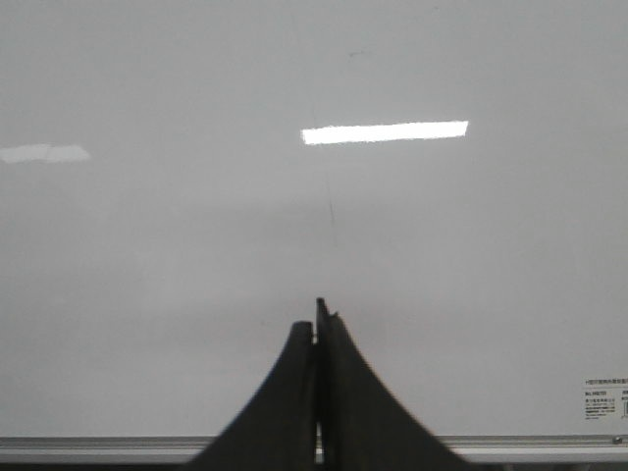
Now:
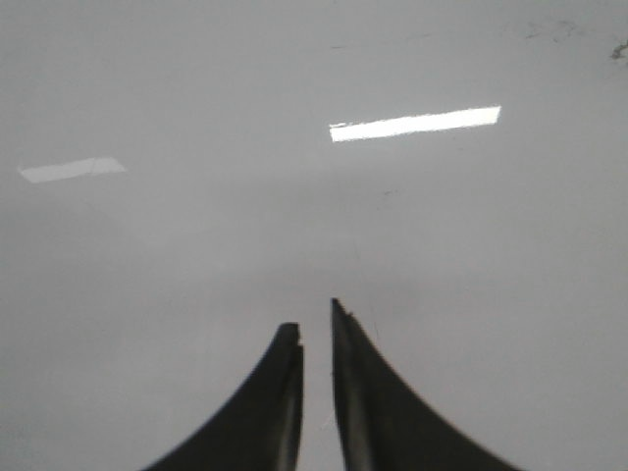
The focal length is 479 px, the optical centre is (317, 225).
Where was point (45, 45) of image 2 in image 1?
out of view
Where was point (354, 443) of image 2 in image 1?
on the gripper
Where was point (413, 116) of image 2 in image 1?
out of view
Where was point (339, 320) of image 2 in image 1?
on the gripper
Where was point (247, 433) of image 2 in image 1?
on the gripper
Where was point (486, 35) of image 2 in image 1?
out of view
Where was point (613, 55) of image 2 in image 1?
out of view
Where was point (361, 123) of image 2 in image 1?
out of view
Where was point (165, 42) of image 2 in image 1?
out of view
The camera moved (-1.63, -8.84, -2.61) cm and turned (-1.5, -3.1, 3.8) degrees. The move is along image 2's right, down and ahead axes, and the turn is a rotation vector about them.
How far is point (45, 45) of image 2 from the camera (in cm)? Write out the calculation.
Match in image 1: out of view, so can't triangulate
Depth ≈ 36.7 cm
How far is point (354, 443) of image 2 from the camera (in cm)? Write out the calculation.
Match in image 1: it moves with the camera, so can't triangulate
Depth ≈ 10.8 cm
